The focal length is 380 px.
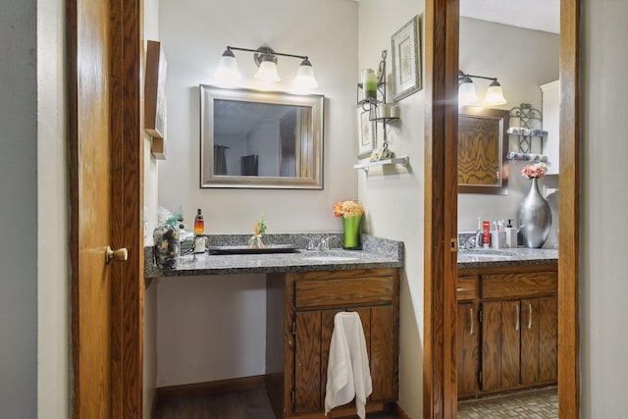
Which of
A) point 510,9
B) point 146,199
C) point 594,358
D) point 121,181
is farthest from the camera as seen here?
point 510,9

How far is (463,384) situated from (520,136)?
1987 millimetres

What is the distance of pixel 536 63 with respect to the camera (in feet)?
10.2

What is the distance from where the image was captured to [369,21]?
8.47ft

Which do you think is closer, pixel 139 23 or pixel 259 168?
pixel 139 23

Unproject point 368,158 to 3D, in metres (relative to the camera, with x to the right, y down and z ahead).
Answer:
(0.37, -0.35, 2.59)

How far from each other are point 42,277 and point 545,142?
347 centimetres

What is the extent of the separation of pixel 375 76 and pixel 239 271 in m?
1.45

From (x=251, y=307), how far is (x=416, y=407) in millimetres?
1172

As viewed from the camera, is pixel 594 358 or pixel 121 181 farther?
pixel 121 181

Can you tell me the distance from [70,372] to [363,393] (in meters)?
1.54

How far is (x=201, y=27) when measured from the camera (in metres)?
2.47

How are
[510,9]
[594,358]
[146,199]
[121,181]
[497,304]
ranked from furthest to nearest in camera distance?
[510,9], [497,304], [146,199], [121,181], [594,358]

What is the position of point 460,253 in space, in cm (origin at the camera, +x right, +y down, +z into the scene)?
(106, 32, 273)

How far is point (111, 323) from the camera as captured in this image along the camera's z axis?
1.32 meters

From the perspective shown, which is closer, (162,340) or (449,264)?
(449,264)

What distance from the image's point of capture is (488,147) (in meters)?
3.00

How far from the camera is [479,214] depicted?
9.83 ft

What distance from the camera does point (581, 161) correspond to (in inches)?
39.5

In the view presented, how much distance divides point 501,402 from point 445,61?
206 cm

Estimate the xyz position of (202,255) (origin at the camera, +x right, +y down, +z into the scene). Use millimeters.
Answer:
(-679, 281, 2309)

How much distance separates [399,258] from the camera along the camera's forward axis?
2.12m

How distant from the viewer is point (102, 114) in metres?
1.19
